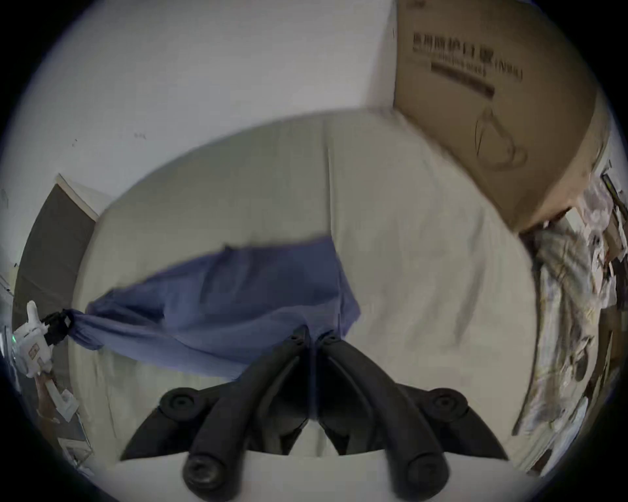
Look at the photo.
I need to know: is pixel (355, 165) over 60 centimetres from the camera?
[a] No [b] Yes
[a] No
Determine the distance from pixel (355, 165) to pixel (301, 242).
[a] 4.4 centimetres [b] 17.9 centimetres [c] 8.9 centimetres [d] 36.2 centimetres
[b] 17.9 centimetres
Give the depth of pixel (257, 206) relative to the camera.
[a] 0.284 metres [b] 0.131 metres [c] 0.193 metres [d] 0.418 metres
[a] 0.284 metres
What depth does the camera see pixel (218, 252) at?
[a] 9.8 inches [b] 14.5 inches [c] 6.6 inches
[a] 9.8 inches
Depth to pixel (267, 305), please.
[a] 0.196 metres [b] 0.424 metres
[a] 0.196 metres
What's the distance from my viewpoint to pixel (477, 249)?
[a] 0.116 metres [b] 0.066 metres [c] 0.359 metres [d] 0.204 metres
[d] 0.204 metres
